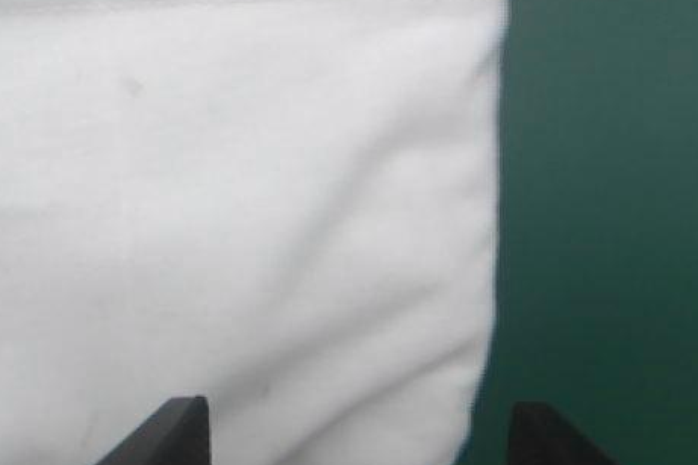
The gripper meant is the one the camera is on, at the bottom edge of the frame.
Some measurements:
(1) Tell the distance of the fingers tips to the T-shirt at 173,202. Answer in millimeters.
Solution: 97 millimeters
